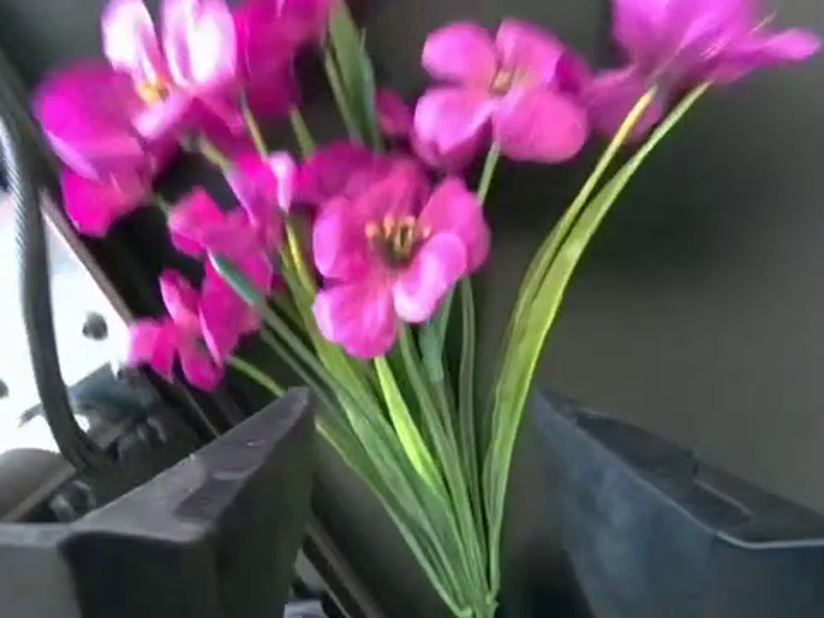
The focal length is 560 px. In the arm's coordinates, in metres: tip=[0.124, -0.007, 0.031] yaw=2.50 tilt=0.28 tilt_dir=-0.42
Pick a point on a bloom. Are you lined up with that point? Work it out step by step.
Bloom: at (399, 239)
Where the gripper would land: (451, 343)
Error right in the picture ≈ -0.008 m
Error up in the picture ≈ 0.032 m
Picture right, in the arm's axes = (cos(yaw), sin(yaw)) = (cos(2.50), sin(2.50)) = (-0.801, 0.598)
Picture up, in the arm's axes = (-sin(yaw), cos(yaw)) = (-0.598, -0.801)
Move = error right × picture right + error up × picture up = -0.008 × (-0.801, 0.598) + 0.032 × (-0.598, -0.801) = (-0.013, -0.030) m
Goal = tip + move = (0.124, -0.007) + (-0.013, -0.030) = (0.111, -0.037) m
Distance to move = √((-0.013)² + (-0.030)²) = 0.033 m
Lined up (within 0.02 m)? 0.033 ≥ 0.02, so no
